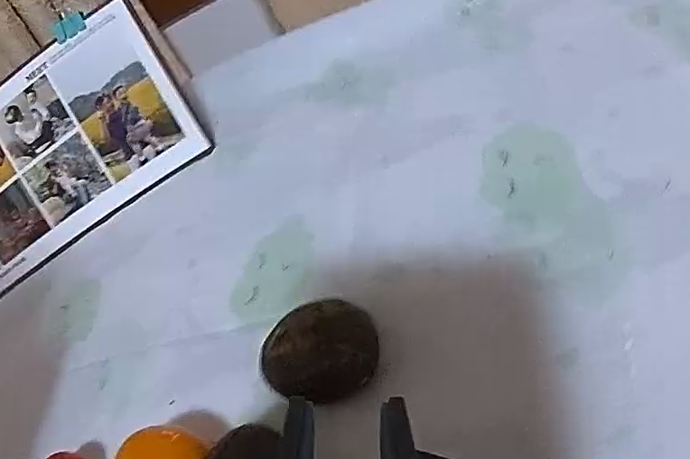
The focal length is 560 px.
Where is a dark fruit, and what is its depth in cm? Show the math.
Pixel: (322, 350)
Endpoints: (260, 351), (380, 351)
Span in the image = 380 - 260 = 120 px
True span ≈ 4.2 cm
Distance from the camera = focal length * true span / span in the image = 560 * 4.2 / 120 = 19.6 cm
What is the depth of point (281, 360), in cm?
18.7
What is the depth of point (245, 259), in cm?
27.8
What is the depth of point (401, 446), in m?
0.096
